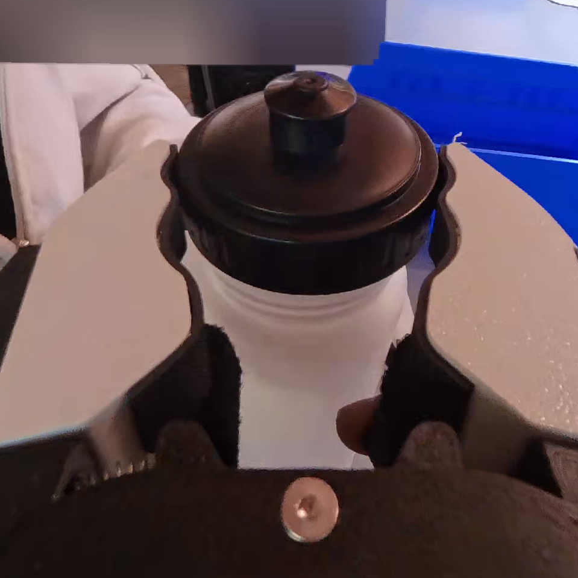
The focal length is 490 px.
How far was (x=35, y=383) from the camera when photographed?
0.072 m

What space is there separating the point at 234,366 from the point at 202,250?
41 millimetres

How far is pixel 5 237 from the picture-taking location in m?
0.284

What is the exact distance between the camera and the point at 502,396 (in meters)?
0.069

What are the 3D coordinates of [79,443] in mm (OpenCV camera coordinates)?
(-26, 18, 68)

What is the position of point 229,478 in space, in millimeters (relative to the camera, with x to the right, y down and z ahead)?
(-6, 19, 59)

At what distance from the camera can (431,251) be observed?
10.6 centimetres

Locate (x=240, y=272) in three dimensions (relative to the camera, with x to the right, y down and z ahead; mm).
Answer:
(-11, -5, 113)

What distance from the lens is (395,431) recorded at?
171 mm

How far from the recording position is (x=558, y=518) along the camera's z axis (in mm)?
56

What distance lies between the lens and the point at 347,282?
0.112 meters

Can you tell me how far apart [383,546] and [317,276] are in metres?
0.062

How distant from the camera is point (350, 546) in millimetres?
55

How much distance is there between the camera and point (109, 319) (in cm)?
7.9
